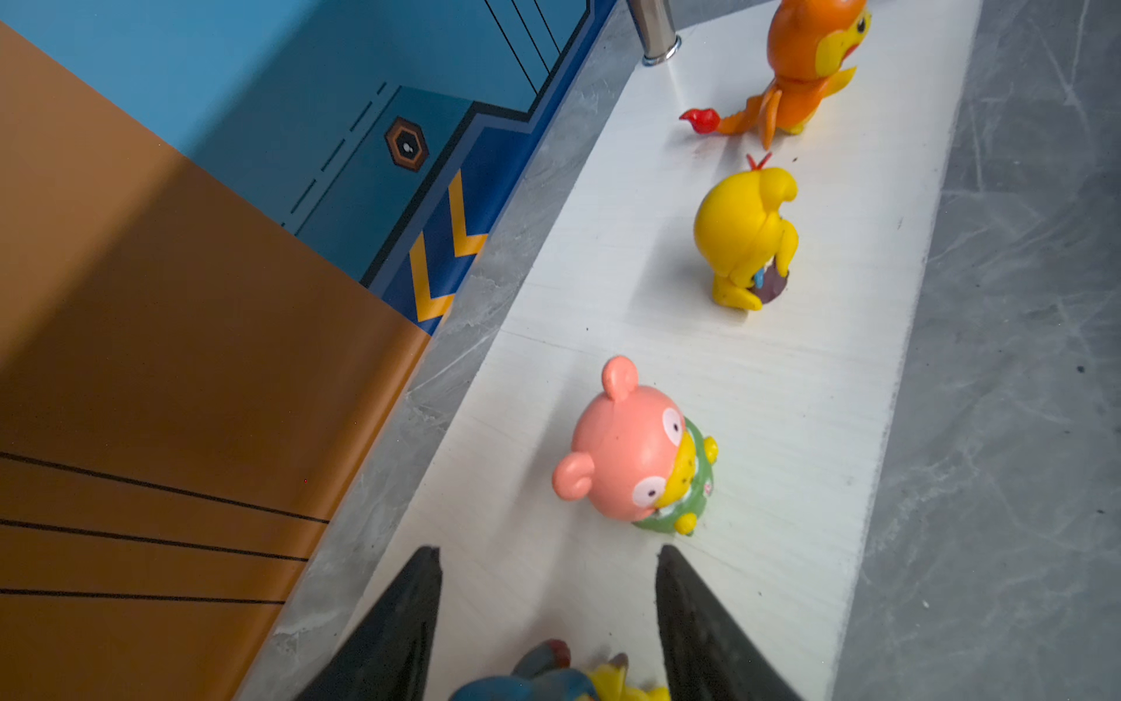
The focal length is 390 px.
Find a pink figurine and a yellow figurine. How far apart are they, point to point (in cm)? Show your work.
Pink figurine: at (636, 465), depth ≈ 11.3 cm
Yellow figurine: at (741, 232), depth ≈ 14.5 cm
Offset across the image ≈ 8.5 cm
Depth offset = 14.5 - 11.3 = 3.2 cm
Straight-line distance = √(offset across the image² + depth offset²) = √(8.5² + 3.2²) = 9.1 cm
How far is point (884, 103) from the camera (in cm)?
19.1
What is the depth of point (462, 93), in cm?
43.1
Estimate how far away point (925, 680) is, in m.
0.15
